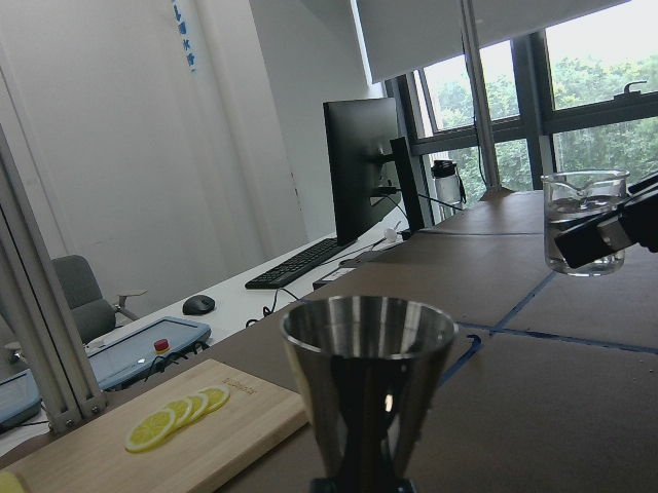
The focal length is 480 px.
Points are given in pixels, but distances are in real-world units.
Between pixel <141, 262> and pixel <17, 125>, the distance is 0.9 m.
Between pixel <192, 166> and pixel <273, 184>, the distance is 0.6 m.
Between pixel <395, 351> and pixel <169, 66>, the distance is 2.9 m.
Looking through the camera, pixel <169, 66> is about 2.7 m away.
Looking at pixel <395, 351> and pixel <108, 37>, the camera sits closer to pixel <395, 351>.
Behind pixel <17, 125>, at a greater camera distance, sits pixel <192, 166>, by 0.6 m.
